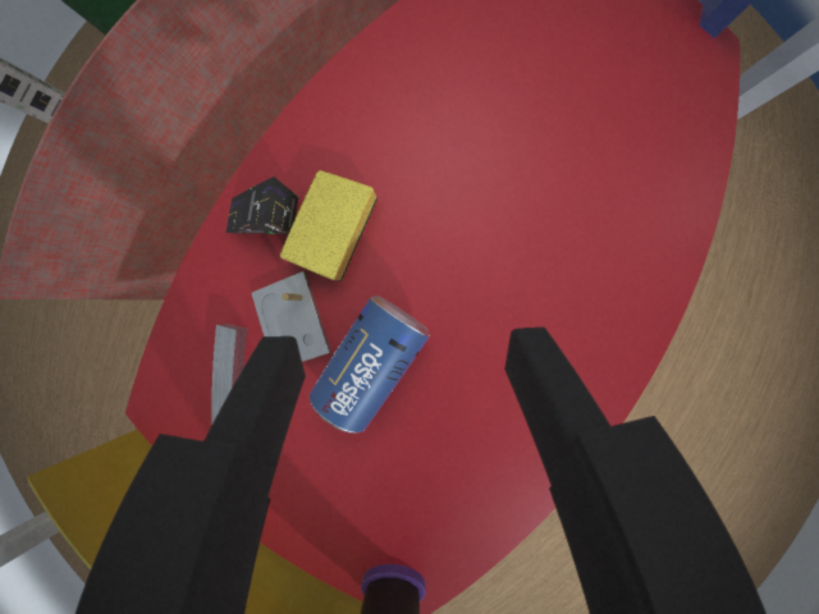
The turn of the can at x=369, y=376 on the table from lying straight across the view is 56 deg.
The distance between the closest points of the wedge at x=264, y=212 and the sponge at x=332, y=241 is 1 centimetre.
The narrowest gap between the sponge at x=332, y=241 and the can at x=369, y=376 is 4 centimetres.
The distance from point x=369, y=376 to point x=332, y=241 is 13 centimetres.
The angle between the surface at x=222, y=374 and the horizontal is 0 deg.
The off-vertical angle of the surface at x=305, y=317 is 90 deg.
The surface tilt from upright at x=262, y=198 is 56 deg.
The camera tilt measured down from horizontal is 87 deg.
